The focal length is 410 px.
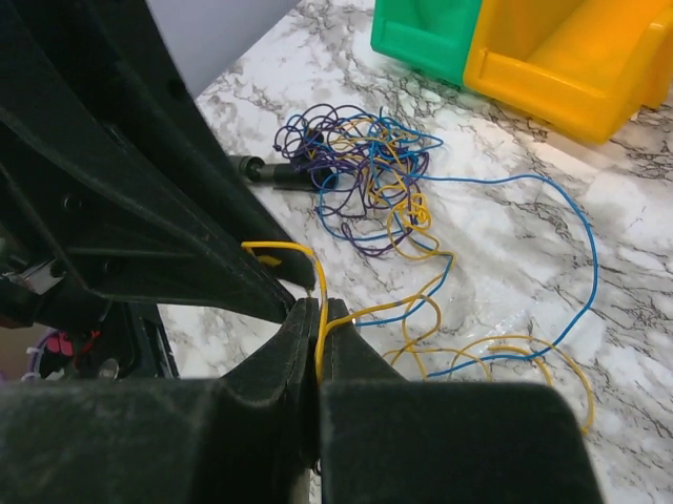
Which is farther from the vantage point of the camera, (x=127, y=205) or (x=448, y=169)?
(x=448, y=169)

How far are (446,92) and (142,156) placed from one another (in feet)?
1.020

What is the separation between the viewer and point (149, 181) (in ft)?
0.410

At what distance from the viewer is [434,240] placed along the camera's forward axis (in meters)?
0.308

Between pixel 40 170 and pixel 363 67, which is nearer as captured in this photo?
pixel 40 170

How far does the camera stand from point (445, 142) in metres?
0.345

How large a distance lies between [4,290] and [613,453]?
0.441 meters

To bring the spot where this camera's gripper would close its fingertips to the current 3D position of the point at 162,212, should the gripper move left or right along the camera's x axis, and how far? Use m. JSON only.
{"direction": "left", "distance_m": 0.048}

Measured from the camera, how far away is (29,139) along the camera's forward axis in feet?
0.360

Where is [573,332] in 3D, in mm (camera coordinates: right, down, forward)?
(137, 46, 240)

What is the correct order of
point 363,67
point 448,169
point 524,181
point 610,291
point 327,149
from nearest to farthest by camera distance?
1. point 610,291
2. point 524,181
3. point 448,169
4. point 327,149
5. point 363,67

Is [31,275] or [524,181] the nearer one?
[31,275]

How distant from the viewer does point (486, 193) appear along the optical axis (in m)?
0.306

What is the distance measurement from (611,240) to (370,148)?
178 millimetres

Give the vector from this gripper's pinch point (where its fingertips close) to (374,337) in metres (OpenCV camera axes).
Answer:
(0.032, 0.040, 0.147)

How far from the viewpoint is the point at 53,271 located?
0.153 metres

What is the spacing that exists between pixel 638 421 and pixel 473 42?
26.8 centimetres

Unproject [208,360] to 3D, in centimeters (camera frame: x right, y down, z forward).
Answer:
(-11.3, 9.2, 35.6)

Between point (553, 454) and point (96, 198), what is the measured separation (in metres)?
0.156

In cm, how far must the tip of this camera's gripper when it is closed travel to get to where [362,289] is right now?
17.1

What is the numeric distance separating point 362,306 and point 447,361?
76 mm

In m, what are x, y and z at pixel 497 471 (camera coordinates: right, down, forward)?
(0.011, 0.016, 0.029)

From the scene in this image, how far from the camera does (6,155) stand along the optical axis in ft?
0.387

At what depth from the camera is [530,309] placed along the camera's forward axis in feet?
0.840

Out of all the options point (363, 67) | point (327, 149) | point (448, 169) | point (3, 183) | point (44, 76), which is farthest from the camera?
point (363, 67)

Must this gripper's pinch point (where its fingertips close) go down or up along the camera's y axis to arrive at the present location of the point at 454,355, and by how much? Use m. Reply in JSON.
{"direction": "down", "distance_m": 0.045}

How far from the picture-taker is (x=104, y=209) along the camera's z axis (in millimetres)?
145
